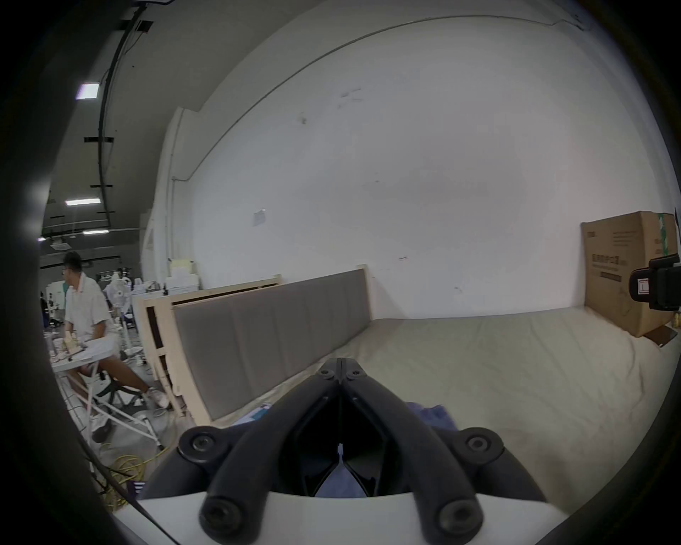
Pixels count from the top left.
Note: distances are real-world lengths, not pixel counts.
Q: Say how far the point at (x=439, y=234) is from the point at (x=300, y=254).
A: 1.10 m
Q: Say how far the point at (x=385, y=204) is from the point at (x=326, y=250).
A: 0.56 m
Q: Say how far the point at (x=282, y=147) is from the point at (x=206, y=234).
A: 1.91 m
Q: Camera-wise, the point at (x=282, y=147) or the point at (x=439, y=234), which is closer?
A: the point at (x=439, y=234)
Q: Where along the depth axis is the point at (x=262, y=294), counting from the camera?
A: 0.64 m
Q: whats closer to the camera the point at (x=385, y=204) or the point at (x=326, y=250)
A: the point at (x=385, y=204)
